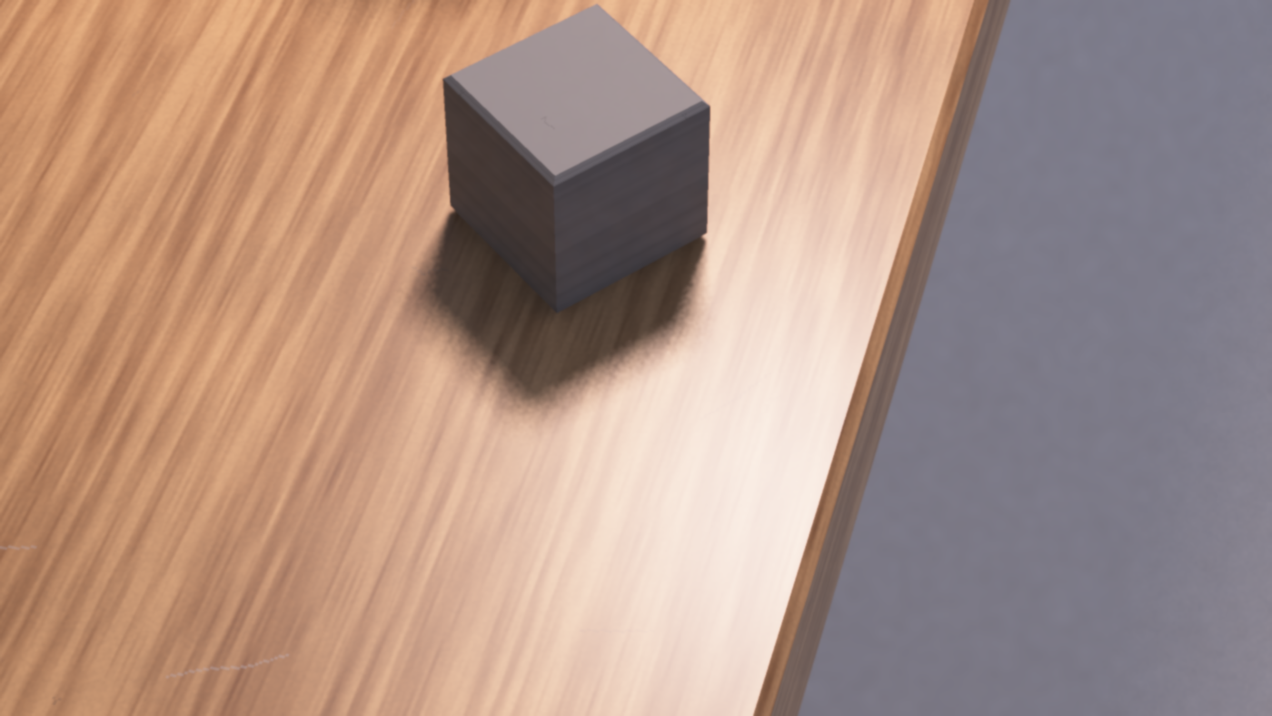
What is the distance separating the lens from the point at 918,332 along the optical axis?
1485mm

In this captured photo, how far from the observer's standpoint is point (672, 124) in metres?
0.441

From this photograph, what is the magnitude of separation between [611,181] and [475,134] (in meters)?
0.022

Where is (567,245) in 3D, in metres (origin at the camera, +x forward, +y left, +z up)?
(0.443, 0.010, 0.016)

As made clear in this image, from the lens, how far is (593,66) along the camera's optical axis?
0.448m

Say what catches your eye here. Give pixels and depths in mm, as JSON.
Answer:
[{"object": "cube", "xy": [577, 156], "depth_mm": 435}]

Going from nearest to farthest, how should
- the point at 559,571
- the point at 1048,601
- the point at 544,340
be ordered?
the point at 559,571, the point at 544,340, the point at 1048,601

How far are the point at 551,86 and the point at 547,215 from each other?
20 millimetres

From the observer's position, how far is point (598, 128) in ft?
1.441

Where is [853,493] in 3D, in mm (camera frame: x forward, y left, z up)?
(452, -32, -20)

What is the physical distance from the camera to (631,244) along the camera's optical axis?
452mm

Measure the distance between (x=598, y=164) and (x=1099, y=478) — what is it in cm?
101.5

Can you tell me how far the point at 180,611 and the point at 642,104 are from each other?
0.097m

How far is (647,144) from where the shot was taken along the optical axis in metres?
0.440

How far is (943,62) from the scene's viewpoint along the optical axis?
0.489 meters

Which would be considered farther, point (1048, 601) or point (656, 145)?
point (1048, 601)

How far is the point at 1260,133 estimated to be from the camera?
1.578 m

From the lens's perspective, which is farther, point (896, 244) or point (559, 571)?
point (896, 244)
